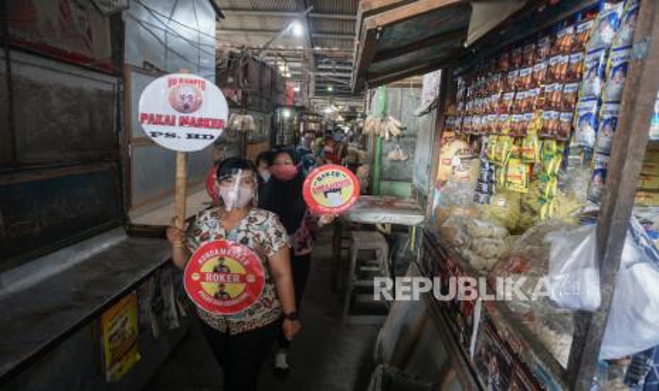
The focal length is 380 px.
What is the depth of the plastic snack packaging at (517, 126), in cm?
263.5
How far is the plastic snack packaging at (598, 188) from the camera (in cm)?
139.0
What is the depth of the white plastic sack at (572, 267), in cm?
131.8
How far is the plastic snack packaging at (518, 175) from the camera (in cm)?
282.6
